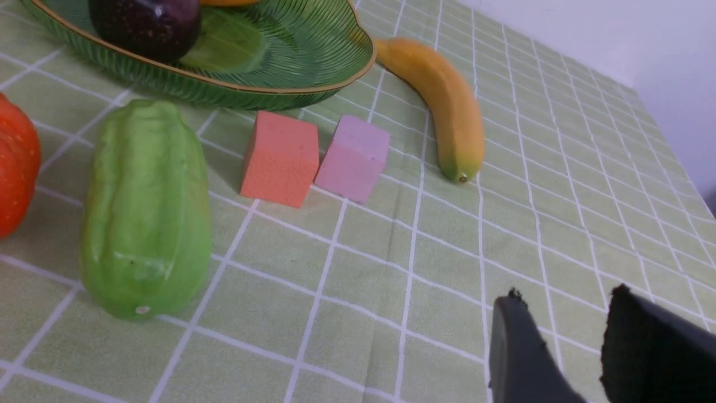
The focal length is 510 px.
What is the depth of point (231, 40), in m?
0.394
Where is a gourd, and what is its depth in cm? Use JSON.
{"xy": [145, 248], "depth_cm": 18.7}
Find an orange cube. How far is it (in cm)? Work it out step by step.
Position in the image: (282, 150)
Opposite edges: (271, 201), (292, 118)
Size in pixels = √((292 − 271)² + (201 − 118)²) = 86 px
True size ≈ 4.8 cm
Depth = focal length × true size / size in pixels = 510 × 4.8 / 86 = 28.5 cm
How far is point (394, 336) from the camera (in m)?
0.253
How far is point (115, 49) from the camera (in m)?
0.270
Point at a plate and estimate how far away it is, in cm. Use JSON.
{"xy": [282, 51], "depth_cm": 41.3}
